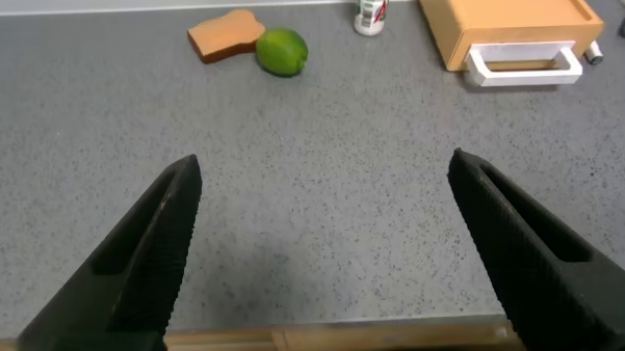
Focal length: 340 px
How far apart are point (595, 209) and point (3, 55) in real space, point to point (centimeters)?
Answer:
89.5
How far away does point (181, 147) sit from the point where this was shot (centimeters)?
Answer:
44.3
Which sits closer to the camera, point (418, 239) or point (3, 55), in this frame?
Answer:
point (418, 239)
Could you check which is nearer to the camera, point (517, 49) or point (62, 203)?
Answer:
point (62, 203)
